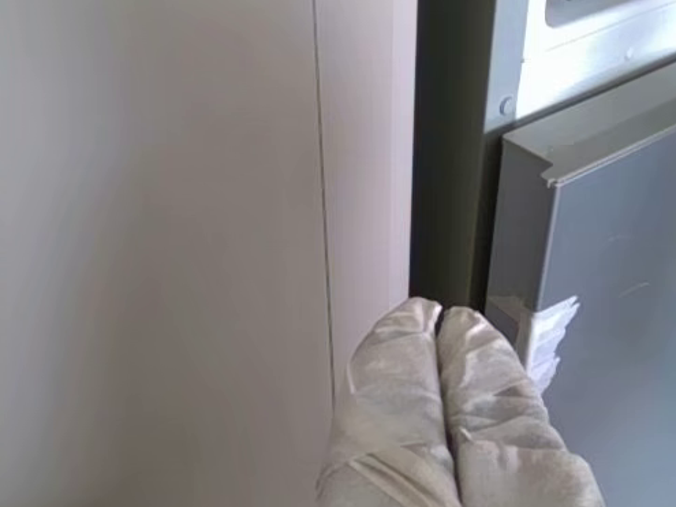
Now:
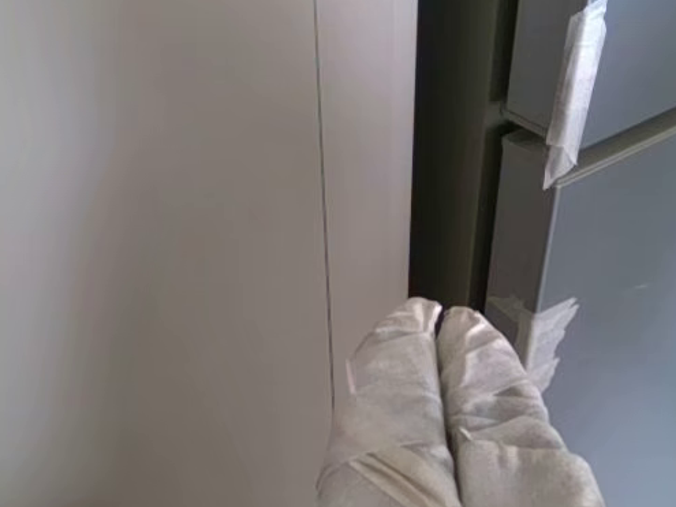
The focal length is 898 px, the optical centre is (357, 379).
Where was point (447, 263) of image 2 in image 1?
[447, 262]
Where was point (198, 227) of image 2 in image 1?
[197, 229]
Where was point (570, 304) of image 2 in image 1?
[571, 302]
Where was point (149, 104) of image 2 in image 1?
[147, 106]
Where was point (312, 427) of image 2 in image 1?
[312, 427]
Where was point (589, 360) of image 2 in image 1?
[589, 359]
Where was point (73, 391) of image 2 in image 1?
[72, 393]
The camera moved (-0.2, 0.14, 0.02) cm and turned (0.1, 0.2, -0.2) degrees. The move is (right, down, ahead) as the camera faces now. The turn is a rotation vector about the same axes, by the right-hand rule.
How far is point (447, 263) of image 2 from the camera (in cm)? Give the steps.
Same point in image 1: (447, 262)
Lens distortion: small
Corrected for the turn = (447, 262) rotated by (-0.1, -0.2, 0.2) degrees = (444, 264)
Parallax in x = 444 - 447 = -3 px, too small to triangulate
Estimated depth ≈ 62.7 cm
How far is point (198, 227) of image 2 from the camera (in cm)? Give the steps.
Same point in image 1: (197, 229)
Lens distortion: small
Corrected for the turn = (197, 229) rotated by (-0.1, -0.2, 0.2) degrees = (194, 230)
Parallax in x = 194 - 198 = -4 px, too small to triangulate
Estimated depth ≈ 47.8 cm
